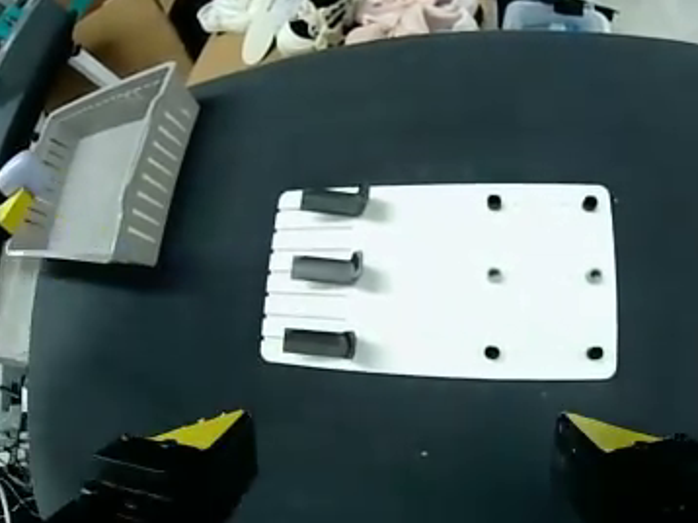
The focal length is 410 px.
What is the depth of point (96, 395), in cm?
39.5
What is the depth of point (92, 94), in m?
0.43
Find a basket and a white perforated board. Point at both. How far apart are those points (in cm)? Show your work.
Basket: pixel (110, 147), depth: about 49.3 cm
White perforated board: pixel (465, 276), depth: about 32.5 cm
Gap in the image plane: about 53.7 cm
Depth gap = 49.3 - 32.5 = 16.8 cm
Distance = sqrt(gap in the image plane^2 + depth gap^2) = sqrt(53.7^2 + 16.8^2) = 56.3 cm
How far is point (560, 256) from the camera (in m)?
0.31
